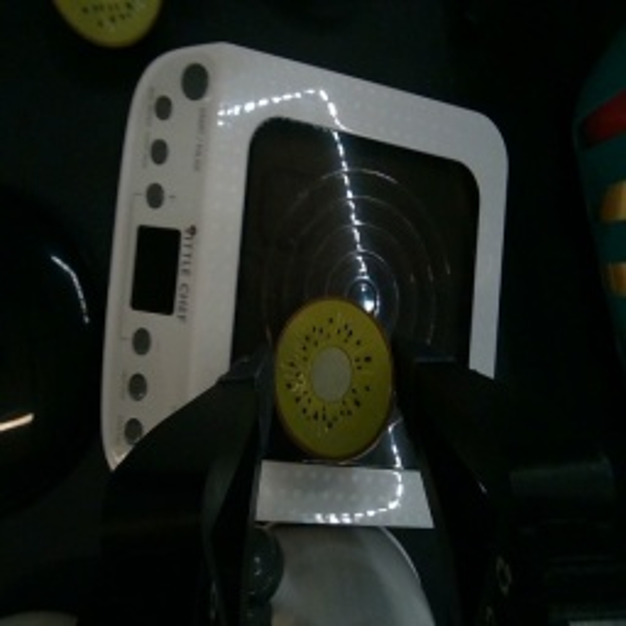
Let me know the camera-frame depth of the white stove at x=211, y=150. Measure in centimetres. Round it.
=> Roughly 17 centimetres.
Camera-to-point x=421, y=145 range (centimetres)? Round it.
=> Roughly 19 centimetres.
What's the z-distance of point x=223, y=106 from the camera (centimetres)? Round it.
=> Roughly 17 centimetres.
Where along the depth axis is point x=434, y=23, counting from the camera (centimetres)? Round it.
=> Roughly 21 centimetres.
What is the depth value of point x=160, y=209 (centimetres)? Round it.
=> Roughly 17 centimetres.
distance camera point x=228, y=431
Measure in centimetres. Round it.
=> Roughly 9 centimetres.
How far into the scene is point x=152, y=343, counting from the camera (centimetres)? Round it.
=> Roughly 17 centimetres.
